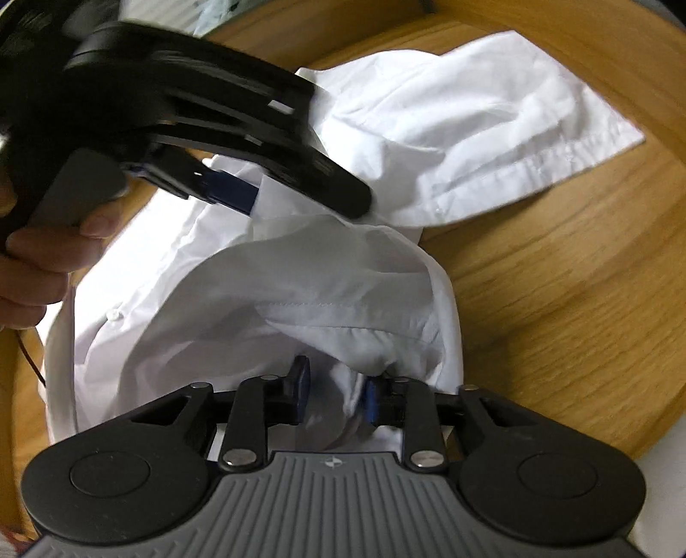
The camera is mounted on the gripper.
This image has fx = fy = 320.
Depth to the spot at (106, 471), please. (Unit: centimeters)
About 4.2 centimeters.
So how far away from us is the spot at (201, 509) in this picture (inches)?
About 1.6 inches.
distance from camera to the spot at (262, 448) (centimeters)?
About 6.0 centimeters.
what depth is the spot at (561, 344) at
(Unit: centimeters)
About 15.0 centimeters.
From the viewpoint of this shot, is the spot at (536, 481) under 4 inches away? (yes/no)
Yes.
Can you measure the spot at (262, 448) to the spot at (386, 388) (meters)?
About 0.053 meters.
